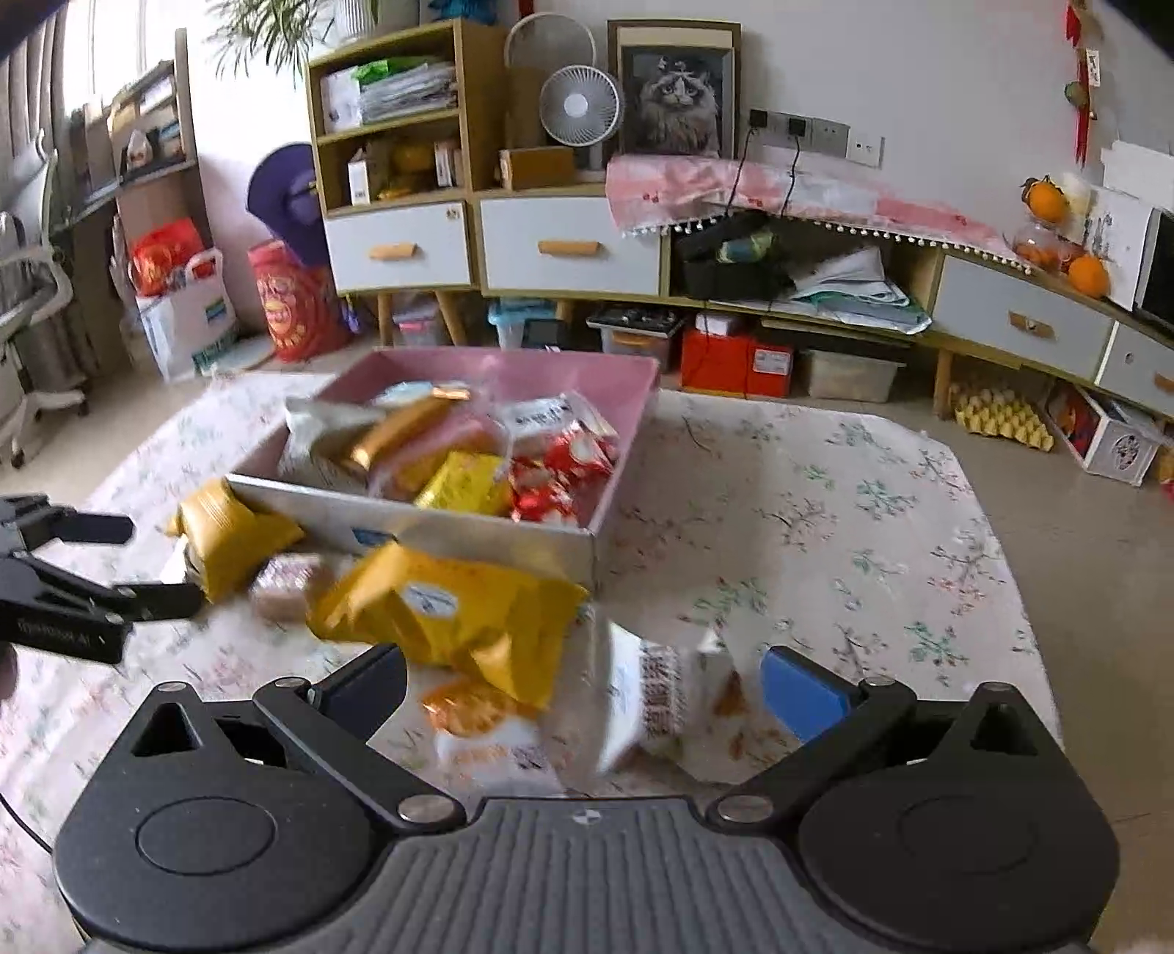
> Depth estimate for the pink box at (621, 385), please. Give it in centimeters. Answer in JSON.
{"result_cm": 39.9}
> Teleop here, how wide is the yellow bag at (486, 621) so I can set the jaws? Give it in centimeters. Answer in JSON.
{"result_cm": 4.9}
